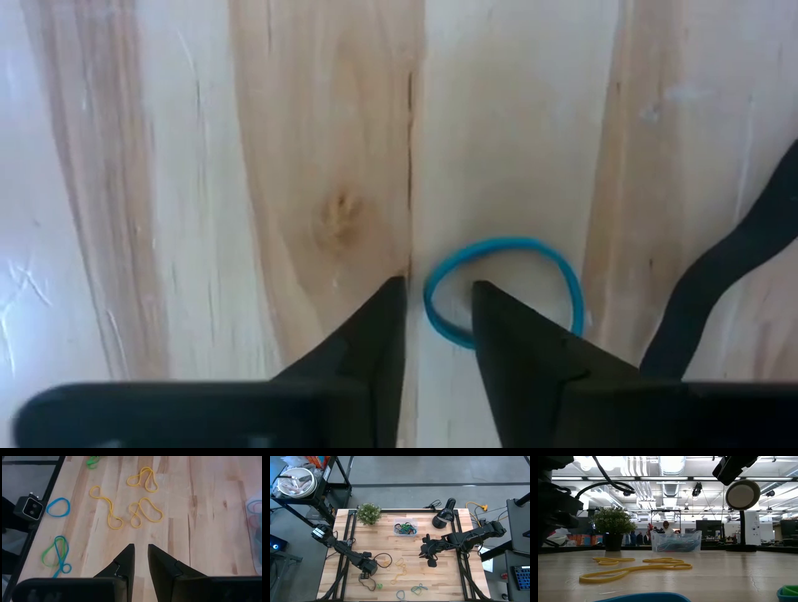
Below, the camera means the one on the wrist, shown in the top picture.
**Question:** Sideways distance, fingertips to the black strip located at (731, 269)?
A: 2.4 inches right
B: 2.4 inches left
**Answer:** A: 2.4 inches right

**Question:** Up or down, and how much, to bring the fingers in line with the black strip located at (731, 269) in the wrist camera picture?
**Answer:** 0.7 inches up.

